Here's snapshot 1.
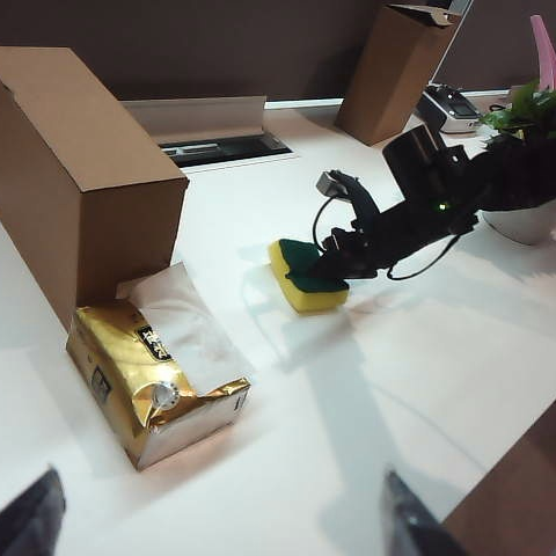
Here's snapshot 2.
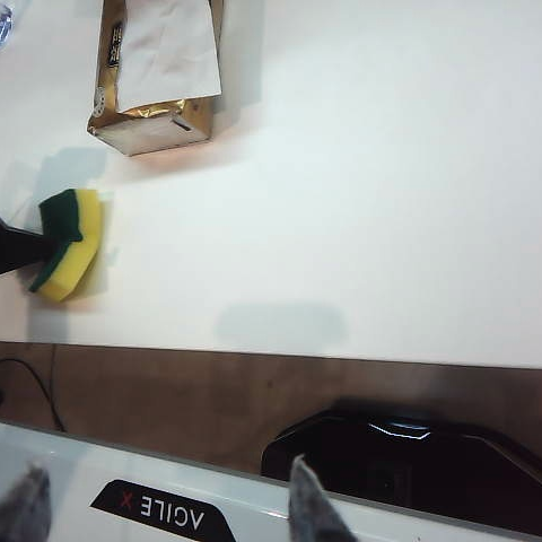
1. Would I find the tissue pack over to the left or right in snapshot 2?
Left.
